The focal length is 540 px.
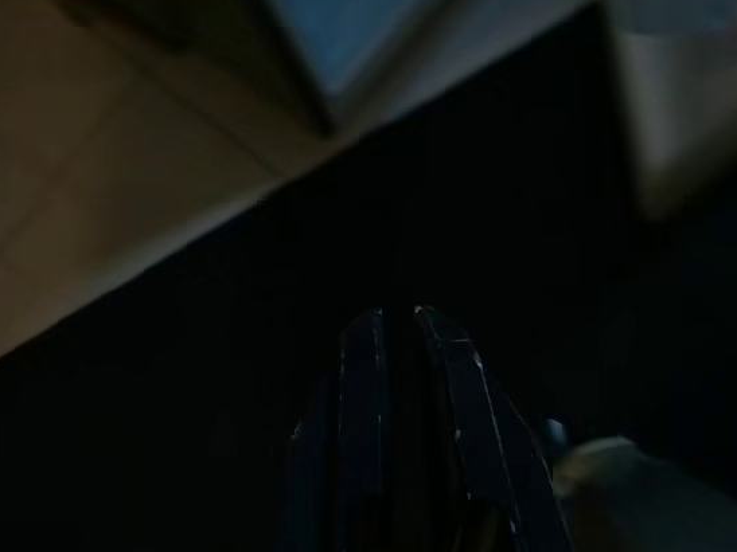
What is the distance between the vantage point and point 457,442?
7.0 centimetres

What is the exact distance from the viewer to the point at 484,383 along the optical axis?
3.14 inches

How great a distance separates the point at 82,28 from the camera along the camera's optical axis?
83.1 cm

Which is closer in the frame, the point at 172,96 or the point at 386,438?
the point at 386,438

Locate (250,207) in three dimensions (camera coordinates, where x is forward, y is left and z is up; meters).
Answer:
(0.726, 0.159, 0.092)

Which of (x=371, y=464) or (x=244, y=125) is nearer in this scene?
(x=371, y=464)

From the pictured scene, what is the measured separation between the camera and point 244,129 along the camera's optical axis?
0.755 m

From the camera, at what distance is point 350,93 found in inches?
24.96

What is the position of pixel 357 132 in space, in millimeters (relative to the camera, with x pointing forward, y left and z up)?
(684, 14, 184)

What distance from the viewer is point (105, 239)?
78.1 centimetres

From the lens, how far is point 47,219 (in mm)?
802

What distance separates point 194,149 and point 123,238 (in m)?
0.167

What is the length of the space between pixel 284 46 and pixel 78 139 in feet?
1.513

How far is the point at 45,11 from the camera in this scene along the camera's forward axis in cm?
84.9

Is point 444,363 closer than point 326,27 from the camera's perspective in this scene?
Yes

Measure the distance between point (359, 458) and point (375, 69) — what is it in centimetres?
63.0

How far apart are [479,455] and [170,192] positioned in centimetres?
77.4

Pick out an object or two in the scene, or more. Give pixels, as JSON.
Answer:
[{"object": "black mat", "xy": [331, 208]}]
